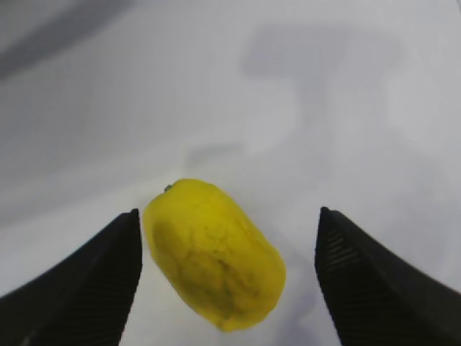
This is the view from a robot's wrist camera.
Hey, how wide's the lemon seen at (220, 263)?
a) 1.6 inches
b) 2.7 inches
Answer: a)
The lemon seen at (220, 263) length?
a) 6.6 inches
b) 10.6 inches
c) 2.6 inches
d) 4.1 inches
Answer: c)
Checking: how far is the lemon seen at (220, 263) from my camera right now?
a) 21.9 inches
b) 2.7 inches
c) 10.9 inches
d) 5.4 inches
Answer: d)
